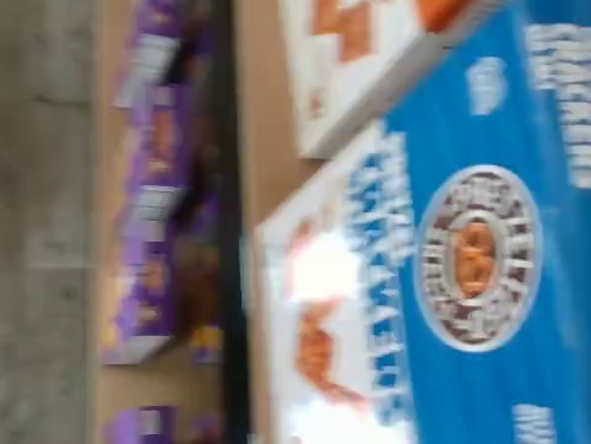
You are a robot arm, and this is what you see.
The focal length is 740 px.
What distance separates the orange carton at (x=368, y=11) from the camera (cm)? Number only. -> 35.8
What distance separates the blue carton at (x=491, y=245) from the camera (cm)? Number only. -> 21.8
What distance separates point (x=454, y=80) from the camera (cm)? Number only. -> 24.1
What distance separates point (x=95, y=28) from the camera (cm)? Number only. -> 123.5
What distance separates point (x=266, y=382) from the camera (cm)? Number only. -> 37.2
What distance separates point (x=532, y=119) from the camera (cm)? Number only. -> 20.7
